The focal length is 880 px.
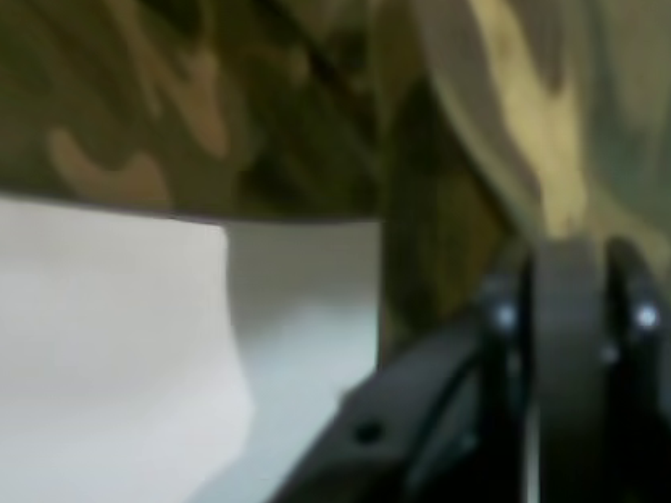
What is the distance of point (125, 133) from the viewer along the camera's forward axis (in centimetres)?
20.8

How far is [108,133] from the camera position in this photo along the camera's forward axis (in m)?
0.208

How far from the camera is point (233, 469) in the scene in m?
0.206

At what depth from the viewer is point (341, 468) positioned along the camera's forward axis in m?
0.082

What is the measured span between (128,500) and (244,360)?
39mm

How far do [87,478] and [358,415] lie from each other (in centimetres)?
12.9

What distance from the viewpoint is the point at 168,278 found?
20.8 centimetres

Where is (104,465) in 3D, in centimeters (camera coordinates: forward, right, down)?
(20.3, -4.8, 4.7)

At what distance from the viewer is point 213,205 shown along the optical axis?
0.209 metres

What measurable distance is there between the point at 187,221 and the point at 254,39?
0.042 m

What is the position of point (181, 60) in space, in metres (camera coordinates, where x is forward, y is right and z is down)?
(0.207, -0.031, -0.040)

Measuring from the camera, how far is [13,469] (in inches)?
7.92

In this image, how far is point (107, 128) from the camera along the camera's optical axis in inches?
8.18

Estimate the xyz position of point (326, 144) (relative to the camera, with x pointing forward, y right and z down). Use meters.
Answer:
(0.204, -0.001, -0.023)

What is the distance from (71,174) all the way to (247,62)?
0.044 meters

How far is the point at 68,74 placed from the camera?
8.18 inches

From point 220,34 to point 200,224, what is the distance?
4.1 centimetres

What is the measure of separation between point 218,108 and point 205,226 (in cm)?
2.6
